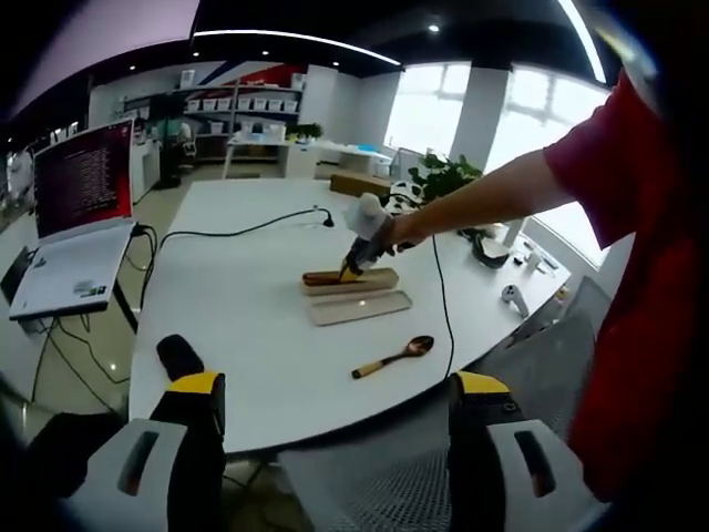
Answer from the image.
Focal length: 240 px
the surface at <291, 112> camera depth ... 4463 millimeters
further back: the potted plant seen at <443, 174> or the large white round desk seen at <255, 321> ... the potted plant
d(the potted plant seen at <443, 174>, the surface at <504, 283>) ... 600 millimeters
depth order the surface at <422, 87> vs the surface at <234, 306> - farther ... the surface at <422, 87>
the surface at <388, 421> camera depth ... 307 millimeters
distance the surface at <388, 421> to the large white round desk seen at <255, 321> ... 286 millimeters
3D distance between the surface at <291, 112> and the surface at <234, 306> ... 5589 millimeters
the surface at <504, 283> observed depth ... 739 millimeters
